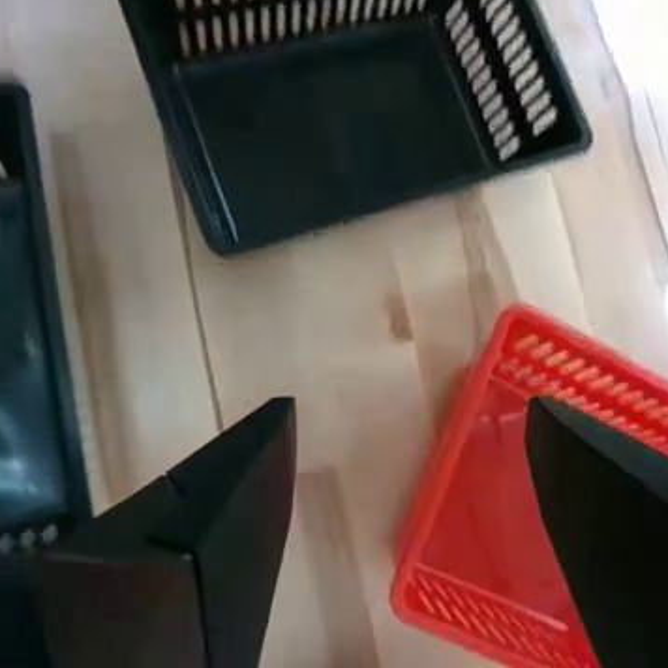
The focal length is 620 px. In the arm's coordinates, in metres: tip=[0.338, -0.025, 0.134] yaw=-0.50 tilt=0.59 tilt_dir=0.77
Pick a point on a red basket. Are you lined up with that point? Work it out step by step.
Red basket: pixel (507, 505)
Spot straight below the gripper: (326, 445)
Gap right in the image ≈ 0.078 m
Gap up in the image ≈ -0.024 m
Image right, in the arm's axes = (cos(yaw), sin(yaw)) = (cos(-0.50), sin(-0.50)) = (0.878, -0.479)
Image up, in the arm's axes = (-sin(yaw), cos(yaw)) = (0.479, 0.878)
Move = gap right × image right + gap up × image up = 0.078 × (0.878, -0.479) + (-0.024) × (0.479, 0.878) = (0.057, -0.058) m
Target = tip + move = (0.338, -0.025) + (0.057, -0.058) = (0.395, -0.083) m
Length of the move = √(0.057² + (-0.058)²) = 0.081 m
Lined up (within 0.02 m)? 0.081 ≥ 0.02, so no
